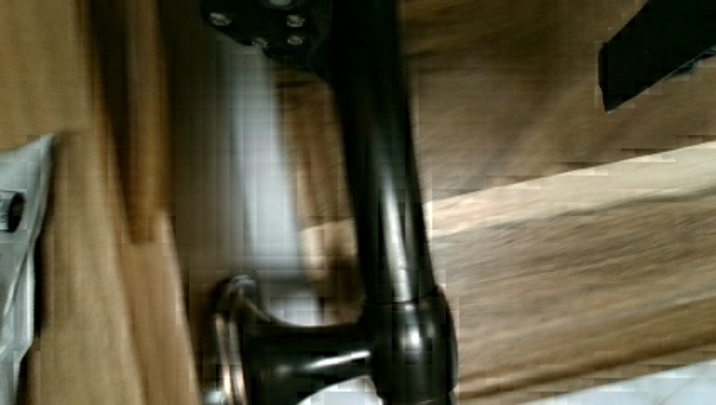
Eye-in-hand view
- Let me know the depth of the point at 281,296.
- It's roughly 21.1 cm from the lens.
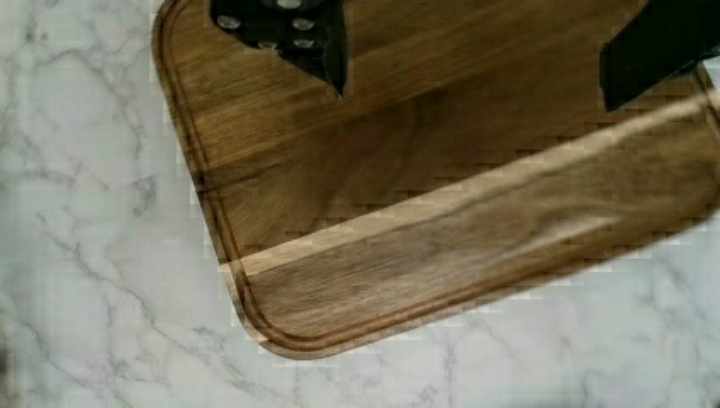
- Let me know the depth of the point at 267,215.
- It's roughly 39.7 cm from the lens.
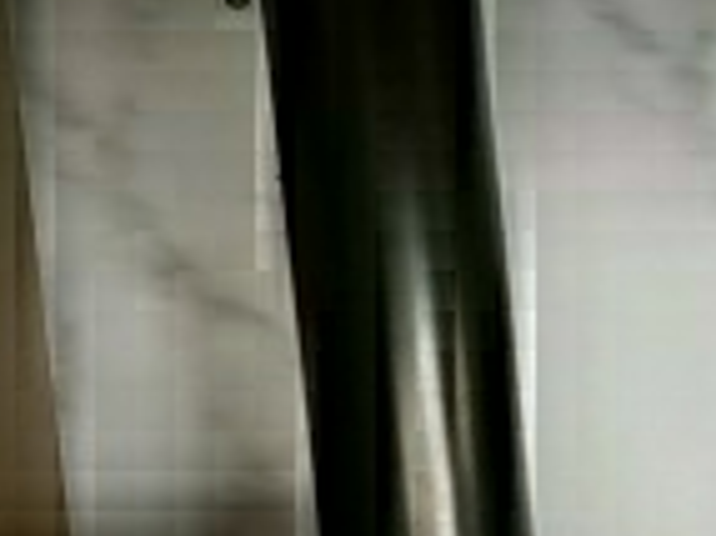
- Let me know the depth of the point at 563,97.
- It's roughly 22.7 cm from the lens.
